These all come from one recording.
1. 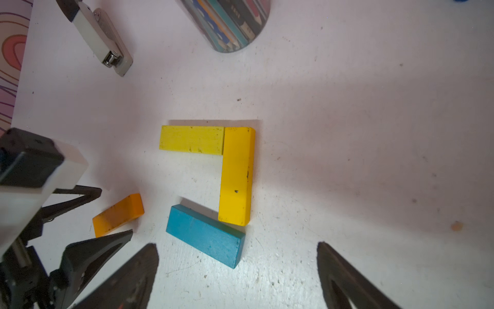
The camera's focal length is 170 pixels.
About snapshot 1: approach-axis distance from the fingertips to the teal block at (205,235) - 67 mm
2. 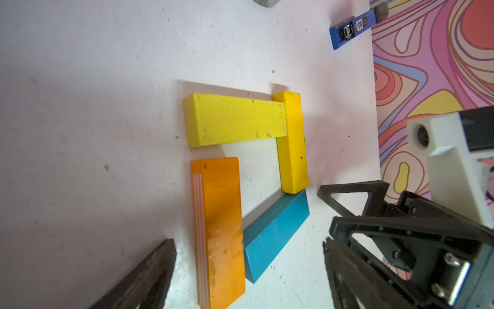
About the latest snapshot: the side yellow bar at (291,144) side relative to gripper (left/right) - right
